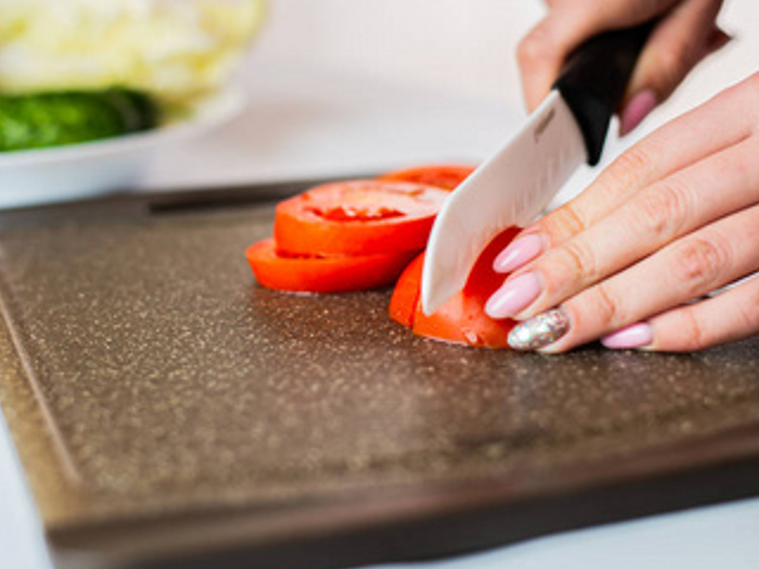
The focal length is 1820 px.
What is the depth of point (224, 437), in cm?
58.2
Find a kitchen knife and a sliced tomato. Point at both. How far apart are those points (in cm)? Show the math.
Kitchen knife: at (532, 162), depth ≈ 68.2 cm
Sliced tomato: at (323, 269), depth ≈ 70.0 cm
Difference in the image plane ≈ 8.8 cm
Depth difference = 70.0 - 68.2 = 1.8 cm
Total distance = √(difference in the image plane² + depth difference²) = √(8.8² + 1.8²) = 9.0 cm
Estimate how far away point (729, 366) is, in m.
0.630
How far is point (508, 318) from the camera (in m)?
0.641
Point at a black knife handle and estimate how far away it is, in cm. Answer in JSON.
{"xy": [601, 81], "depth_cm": 75.8}
